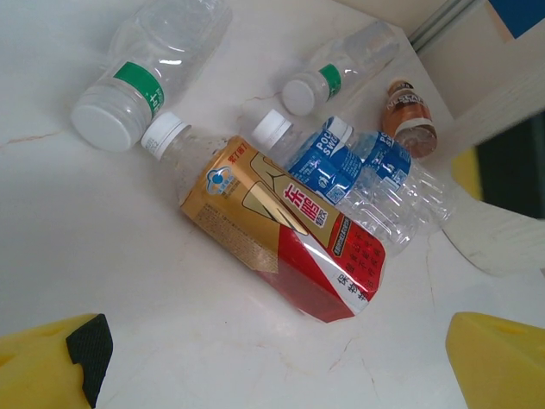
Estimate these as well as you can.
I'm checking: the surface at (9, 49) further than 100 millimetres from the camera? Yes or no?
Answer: Yes.
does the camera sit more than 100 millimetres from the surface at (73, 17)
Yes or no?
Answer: Yes.
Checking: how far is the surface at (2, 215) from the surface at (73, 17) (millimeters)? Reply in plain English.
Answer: Just about 173 millimetres.
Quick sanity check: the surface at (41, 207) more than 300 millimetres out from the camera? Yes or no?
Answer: No.
